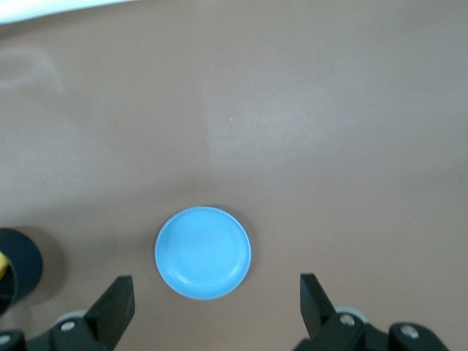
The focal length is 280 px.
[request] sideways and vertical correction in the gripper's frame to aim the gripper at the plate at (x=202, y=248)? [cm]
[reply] 5.6cm to the left, 14.2cm down
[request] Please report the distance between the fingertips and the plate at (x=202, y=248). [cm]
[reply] About 45.0cm
